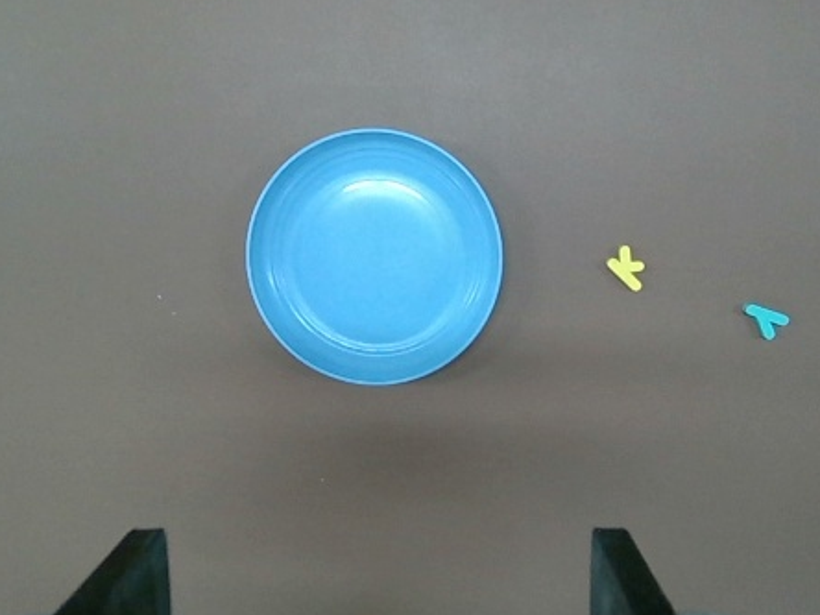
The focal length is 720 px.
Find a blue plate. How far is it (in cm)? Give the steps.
Location: (373, 229)
Opposite edges: (248, 256), (501, 256)
Apparent size = 501 - 248 = 253 px
Actual size ≈ 19.5 cm
Distance = focal length · actual size / apparent size = 720 · 19.5 / 253 = 55.5 cm
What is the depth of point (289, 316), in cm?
56.5
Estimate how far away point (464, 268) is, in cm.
56.2
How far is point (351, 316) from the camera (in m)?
0.57
